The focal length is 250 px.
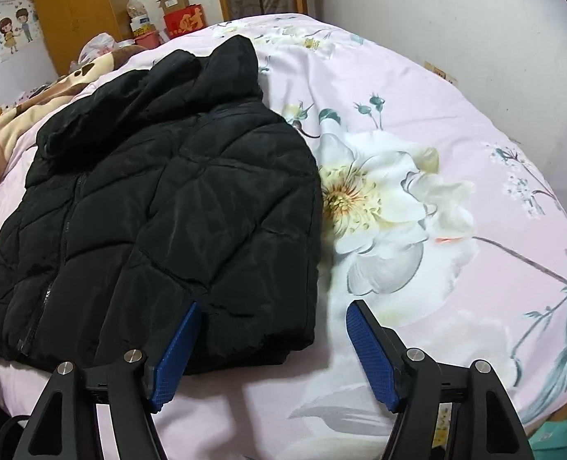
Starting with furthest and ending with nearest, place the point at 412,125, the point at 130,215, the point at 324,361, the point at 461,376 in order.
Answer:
the point at 412,125 → the point at 130,215 → the point at 324,361 → the point at 461,376

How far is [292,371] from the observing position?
11.3 cm

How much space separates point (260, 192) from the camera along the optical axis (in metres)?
0.15

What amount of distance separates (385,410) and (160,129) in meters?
0.34

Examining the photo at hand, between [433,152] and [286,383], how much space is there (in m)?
0.21

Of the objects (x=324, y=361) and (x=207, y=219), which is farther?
(x=207, y=219)

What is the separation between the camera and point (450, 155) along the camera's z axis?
18.8 cm

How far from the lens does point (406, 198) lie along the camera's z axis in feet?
0.60

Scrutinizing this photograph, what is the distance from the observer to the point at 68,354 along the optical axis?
0.373 ft

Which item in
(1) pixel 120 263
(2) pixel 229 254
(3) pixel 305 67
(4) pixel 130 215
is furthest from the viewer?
(3) pixel 305 67

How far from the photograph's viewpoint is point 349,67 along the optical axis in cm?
32.2

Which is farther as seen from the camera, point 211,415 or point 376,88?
point 376,88

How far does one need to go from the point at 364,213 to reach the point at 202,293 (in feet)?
0.42

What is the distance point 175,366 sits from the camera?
0.252ft

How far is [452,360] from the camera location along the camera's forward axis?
0.289ft

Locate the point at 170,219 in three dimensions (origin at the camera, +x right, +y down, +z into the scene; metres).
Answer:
(-0.082, -0.008, 0.170)

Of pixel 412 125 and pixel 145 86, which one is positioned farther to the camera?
pixel 145 86

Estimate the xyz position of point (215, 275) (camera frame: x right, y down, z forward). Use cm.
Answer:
(-3.7, 2.5, 13.3)

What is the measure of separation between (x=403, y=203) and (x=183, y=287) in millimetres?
167

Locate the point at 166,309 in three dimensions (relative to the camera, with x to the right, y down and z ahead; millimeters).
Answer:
(-69, 47, 134)

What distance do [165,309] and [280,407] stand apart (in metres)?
0.09

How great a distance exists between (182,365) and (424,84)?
1.335ft

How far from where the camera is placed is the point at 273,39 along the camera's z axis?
484 millimetres
